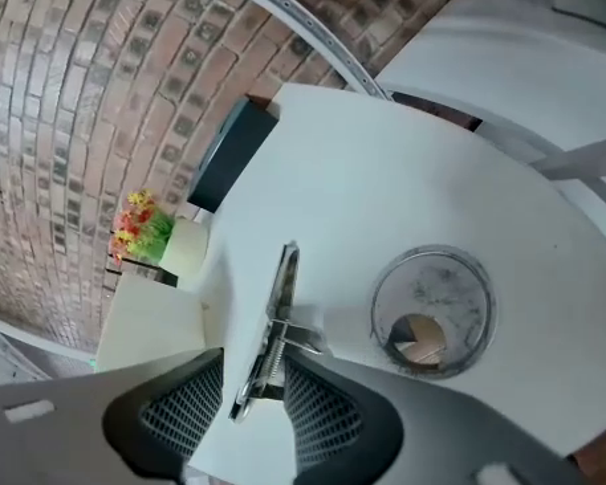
Prompt: Depth to the surface at 316,436, please. Report lengths in cm.
Response: 7.0

Prompt: Please report the distance between the lens and the grommet near 439,281. Report lengths in cm.
Response: 9.7

Prompt: What is the distance between the camera and the surface at 324,190? Report lengths in cm.
Response: 18.2

Prompt: From where the camera stands, is the surface at 390,206 or the surface at 147,255 closer?
Response: surface at 390,206

Prompt: Out of the surface at 158,249 and the surface at 175,207, which is closer in?
Response: surface at 158,249

